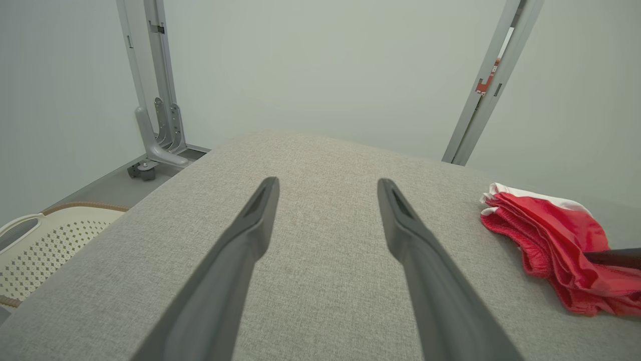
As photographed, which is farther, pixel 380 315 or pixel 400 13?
pixel 400 13

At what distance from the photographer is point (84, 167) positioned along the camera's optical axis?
67.6cm

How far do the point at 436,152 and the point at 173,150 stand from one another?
979mm

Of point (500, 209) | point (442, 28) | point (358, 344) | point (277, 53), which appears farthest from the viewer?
point (277, 53)

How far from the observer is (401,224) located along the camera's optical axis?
0.264 feet

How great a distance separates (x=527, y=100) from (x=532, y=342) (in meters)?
0.678

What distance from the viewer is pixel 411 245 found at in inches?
2.95

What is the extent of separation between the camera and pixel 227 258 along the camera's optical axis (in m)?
0.068

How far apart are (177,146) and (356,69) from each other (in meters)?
0.776

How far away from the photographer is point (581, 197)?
28.26 inches

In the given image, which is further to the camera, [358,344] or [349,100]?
[349,100]

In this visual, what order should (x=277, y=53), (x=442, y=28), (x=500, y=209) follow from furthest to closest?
(x=277, y=53) → (x=442, y=28) → (x=500, y=209)

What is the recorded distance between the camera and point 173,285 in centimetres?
21.1

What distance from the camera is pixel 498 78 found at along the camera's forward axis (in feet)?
2.095

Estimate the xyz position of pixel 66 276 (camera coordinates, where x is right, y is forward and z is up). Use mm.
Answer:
(-235, 214, -97)

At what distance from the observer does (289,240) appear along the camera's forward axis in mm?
260

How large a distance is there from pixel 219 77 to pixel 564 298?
94.6 centimetres

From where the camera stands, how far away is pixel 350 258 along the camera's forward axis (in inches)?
9.81

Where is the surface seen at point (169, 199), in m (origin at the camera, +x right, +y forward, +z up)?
(-0.190, 0.307, -0.034)

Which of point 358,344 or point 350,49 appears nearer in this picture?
point 358,344

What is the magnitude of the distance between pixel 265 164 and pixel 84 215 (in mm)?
524

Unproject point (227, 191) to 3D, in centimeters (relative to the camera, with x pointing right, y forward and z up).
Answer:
(-12.3, 32.4, -2.4)

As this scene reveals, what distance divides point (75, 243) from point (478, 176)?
3.022 ft
